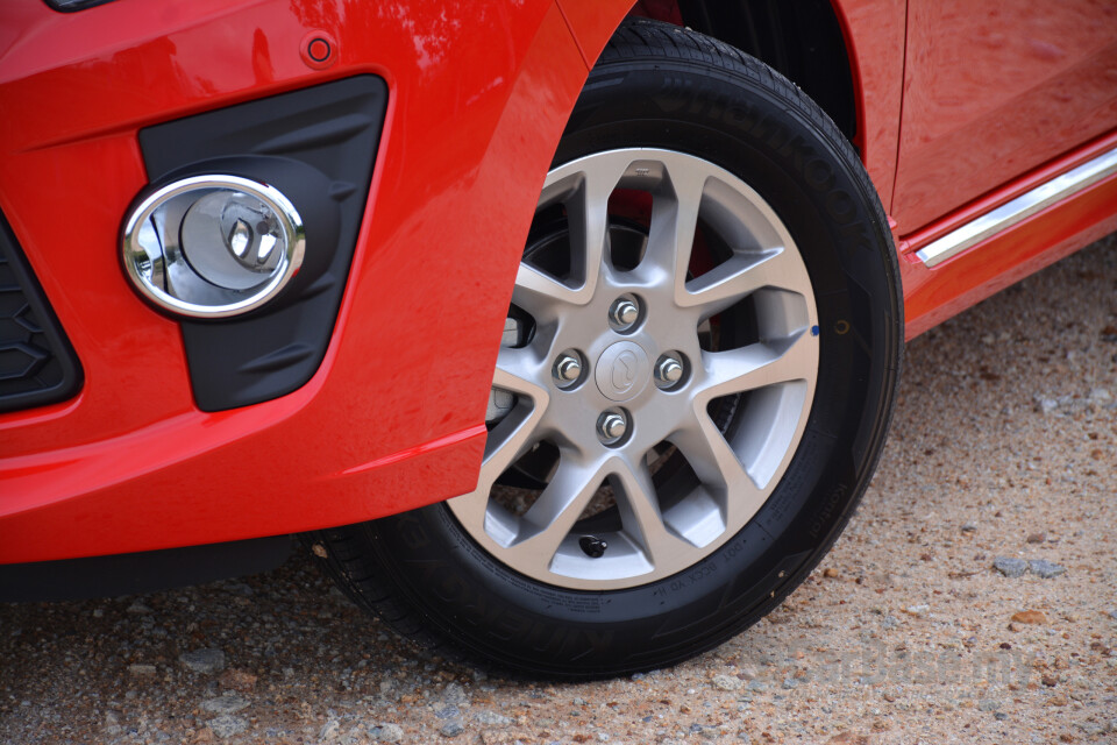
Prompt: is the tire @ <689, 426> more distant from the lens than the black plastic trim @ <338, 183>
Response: yes

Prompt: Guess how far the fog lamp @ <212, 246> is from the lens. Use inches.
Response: 45.5in

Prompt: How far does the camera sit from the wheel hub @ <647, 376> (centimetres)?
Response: 139.2cm

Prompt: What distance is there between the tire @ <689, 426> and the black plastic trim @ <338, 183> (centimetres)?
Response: 43.3cm

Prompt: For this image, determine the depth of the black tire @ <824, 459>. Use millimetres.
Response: 1476mm

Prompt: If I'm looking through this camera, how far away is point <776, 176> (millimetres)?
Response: 1396mm

